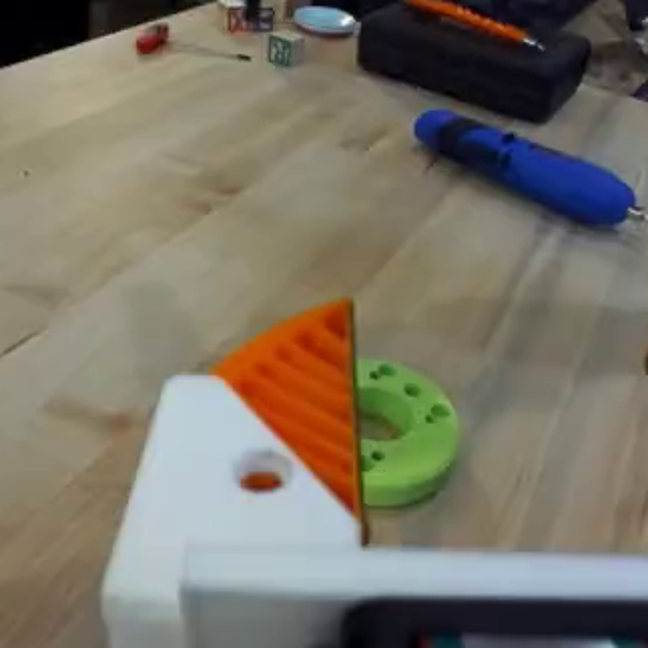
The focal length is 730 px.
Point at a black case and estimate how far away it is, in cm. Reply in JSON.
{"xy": [518, 79], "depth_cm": 75.2}
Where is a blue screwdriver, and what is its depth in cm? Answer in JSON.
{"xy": [574, 187], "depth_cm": 58.6}
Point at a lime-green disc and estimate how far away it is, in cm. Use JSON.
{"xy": [406, 458], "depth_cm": 34.8}
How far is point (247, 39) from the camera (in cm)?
87.8
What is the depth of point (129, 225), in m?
0.519
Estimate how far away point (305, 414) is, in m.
0.153
